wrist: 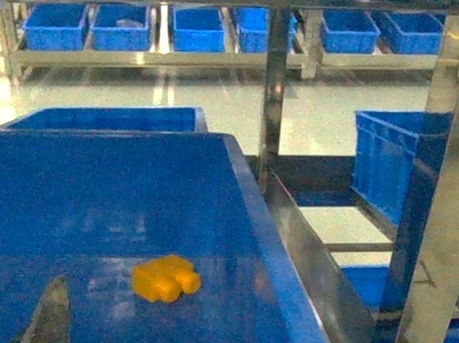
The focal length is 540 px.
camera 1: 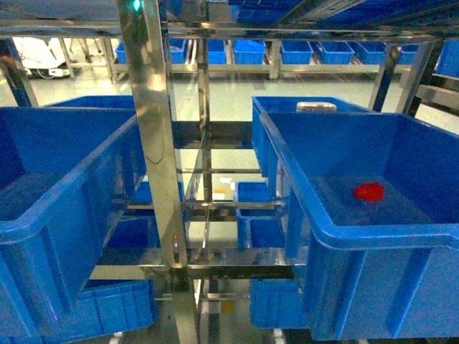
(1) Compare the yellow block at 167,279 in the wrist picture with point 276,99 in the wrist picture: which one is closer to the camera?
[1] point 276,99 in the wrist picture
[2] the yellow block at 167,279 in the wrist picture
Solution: 2
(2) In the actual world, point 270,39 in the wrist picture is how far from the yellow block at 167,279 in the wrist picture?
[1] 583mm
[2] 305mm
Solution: 1
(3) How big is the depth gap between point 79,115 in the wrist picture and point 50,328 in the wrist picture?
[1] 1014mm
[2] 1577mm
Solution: 1
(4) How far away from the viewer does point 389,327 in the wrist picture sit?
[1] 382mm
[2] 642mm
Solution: 1
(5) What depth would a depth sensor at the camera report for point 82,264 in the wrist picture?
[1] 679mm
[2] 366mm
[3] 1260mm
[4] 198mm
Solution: 1
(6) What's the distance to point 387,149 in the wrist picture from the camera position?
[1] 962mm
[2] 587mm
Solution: 1
